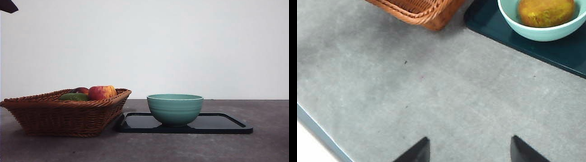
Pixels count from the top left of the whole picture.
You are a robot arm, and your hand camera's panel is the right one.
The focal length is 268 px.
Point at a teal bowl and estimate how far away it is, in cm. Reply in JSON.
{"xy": [515, 8], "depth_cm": 37.3}
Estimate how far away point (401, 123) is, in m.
0.37
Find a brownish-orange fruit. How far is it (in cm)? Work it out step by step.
Position in the image: (546, 6)
Opposite edges: (517, 12), (575, 2)
Size in the image = √((575 - 517)² + (12 - 2)²) = 59 px
Real size ≈ 7.2 cm
Depth = focal length × real size / size in the image = 268 × 7.2 / 59 = 32.7 cm
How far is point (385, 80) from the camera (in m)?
0.41
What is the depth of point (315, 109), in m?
0.42
